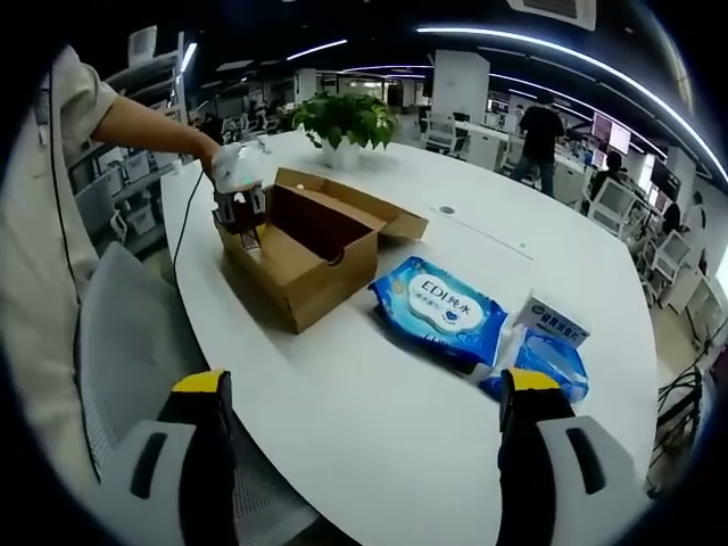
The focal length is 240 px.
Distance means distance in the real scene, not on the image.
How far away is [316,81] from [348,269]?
23.012ft

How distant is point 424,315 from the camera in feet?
0.940

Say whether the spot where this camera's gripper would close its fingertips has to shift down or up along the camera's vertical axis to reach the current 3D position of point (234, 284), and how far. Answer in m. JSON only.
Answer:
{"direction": "up", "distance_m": 0.028}

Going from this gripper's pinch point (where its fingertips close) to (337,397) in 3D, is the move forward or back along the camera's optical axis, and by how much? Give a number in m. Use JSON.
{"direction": "forward", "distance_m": 0.111}

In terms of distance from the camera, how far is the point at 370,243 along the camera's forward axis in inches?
12.97

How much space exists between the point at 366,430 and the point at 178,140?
503mm

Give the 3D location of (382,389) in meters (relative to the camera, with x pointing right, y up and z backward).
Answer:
(0.020, -0.137, -0.247)

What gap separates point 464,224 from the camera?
528mm

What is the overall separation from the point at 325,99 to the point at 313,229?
1.633ft

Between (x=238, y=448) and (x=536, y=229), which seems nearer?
(x=238, y=448)

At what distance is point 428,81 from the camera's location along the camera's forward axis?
429.2cm

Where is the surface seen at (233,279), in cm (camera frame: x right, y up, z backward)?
(-23.1, -1.8, -37.8)

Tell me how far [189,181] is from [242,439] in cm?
115.9

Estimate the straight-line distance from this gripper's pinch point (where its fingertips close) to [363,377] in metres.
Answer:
0.150

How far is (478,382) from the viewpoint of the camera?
0.246 m

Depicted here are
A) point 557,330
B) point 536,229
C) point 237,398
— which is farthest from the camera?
point 536,229

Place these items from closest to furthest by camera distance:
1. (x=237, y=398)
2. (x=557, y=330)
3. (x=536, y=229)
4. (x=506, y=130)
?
(x=237, y=398), (x=557, y=330), (x=536, y=229), (x=506, y=130)

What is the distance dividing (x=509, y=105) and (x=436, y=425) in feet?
20.356

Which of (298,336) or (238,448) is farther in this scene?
(298,336)

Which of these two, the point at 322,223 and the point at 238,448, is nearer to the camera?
the point at 238,448

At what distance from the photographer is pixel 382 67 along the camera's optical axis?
4.584 meters

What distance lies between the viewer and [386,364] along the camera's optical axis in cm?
27.2

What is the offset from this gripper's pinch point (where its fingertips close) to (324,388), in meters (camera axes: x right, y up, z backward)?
(-0.057, -0.081, -0.119)

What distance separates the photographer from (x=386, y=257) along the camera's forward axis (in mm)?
428

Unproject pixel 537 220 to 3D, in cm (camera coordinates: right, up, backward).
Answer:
(52.9, 15.0, -58.6)

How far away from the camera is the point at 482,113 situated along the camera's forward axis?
13.289 ft

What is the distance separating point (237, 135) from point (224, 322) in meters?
6.456
